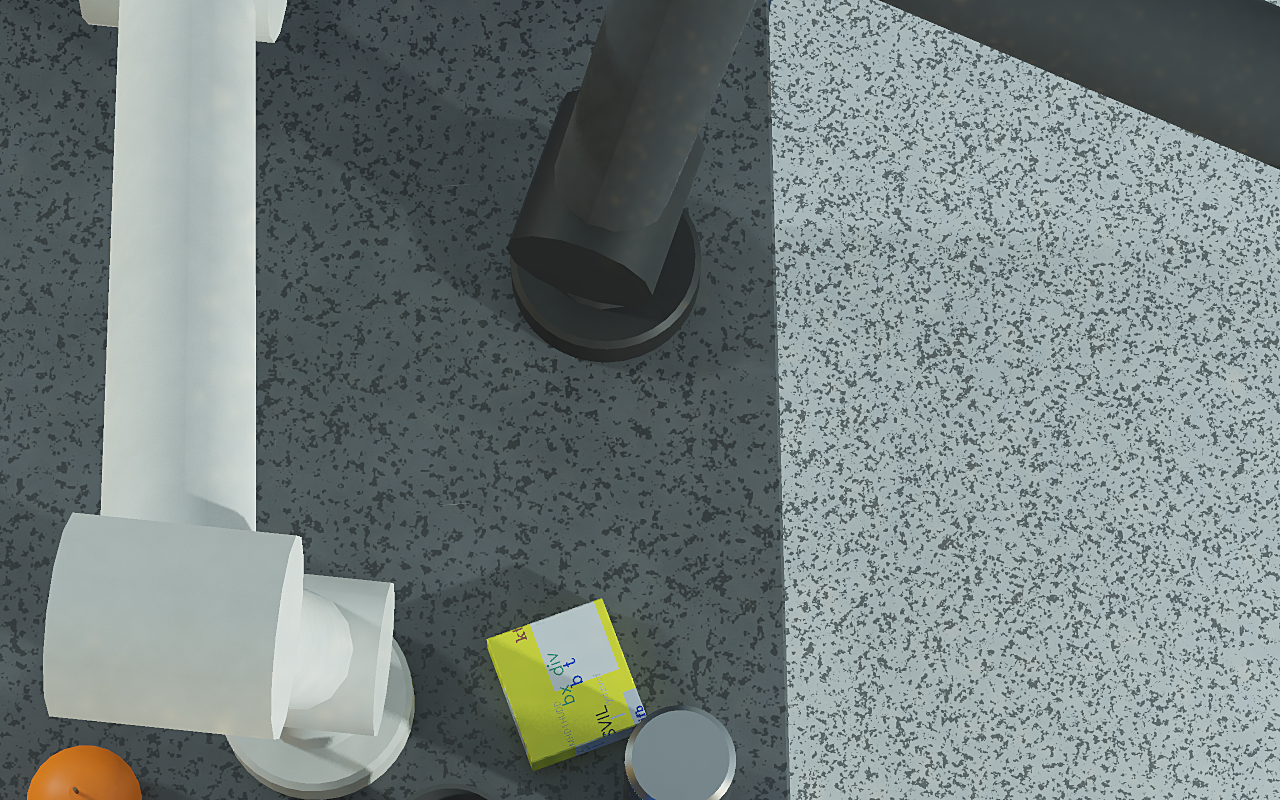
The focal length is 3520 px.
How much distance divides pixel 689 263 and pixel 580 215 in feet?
0.56

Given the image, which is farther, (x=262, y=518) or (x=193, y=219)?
(x=262, y=518)

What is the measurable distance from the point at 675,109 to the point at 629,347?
0.36m

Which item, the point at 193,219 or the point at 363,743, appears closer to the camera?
the point at 193,219

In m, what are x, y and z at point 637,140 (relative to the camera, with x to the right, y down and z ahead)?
(-0.001, -0.145, 1.965)

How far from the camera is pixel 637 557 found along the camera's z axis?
2246 millimetres

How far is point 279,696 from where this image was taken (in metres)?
1.55

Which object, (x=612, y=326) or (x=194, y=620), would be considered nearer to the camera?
(x=194, y=620)

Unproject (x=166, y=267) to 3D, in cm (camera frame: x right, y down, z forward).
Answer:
(-22.3, -6.2, 166.1)

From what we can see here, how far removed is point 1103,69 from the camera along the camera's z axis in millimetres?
1690

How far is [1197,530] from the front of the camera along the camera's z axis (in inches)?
115.61

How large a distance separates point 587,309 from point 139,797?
41.9 cm

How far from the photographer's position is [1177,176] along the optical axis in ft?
9.95

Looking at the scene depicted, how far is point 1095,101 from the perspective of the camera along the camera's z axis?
3053mm

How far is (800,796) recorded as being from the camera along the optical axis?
2.86 metres

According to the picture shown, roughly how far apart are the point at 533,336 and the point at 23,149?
0.36m

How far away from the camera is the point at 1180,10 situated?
1.68 meters
